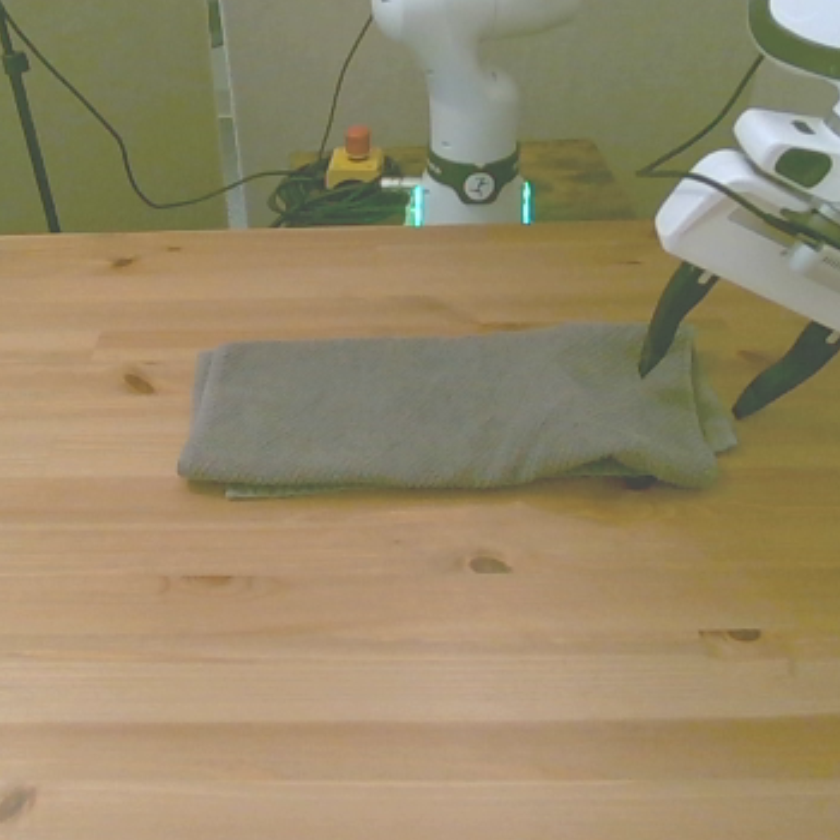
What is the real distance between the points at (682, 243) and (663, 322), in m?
0.07
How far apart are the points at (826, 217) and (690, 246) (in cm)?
8.5
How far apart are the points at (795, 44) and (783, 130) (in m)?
0.06
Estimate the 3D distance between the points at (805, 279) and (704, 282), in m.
0.06
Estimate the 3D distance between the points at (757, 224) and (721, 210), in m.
0.03
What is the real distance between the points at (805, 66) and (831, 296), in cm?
15.7
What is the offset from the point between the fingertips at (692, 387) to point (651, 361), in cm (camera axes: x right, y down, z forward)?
-3.8, -2.1, -2.1
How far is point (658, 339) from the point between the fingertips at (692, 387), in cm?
6.0
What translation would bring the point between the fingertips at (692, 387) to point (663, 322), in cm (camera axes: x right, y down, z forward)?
-3.3, -5.0, -3.2
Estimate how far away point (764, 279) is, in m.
0.64
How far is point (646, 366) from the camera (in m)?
0.69
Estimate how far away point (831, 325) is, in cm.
66.4
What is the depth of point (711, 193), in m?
0.61
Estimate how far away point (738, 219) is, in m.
0.62
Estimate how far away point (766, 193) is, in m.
0.61
